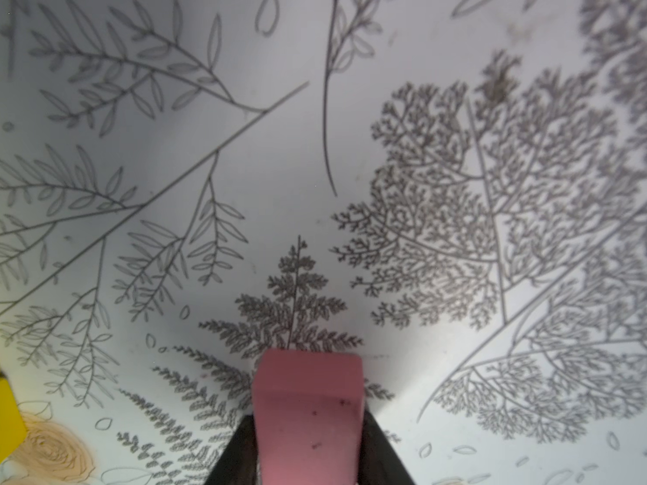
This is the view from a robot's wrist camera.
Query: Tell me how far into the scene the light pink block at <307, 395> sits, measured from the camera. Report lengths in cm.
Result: 8.0 centimeters
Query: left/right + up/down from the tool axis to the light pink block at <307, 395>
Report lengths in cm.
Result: Right 0.0 centimeters, up 2.2 centimeters
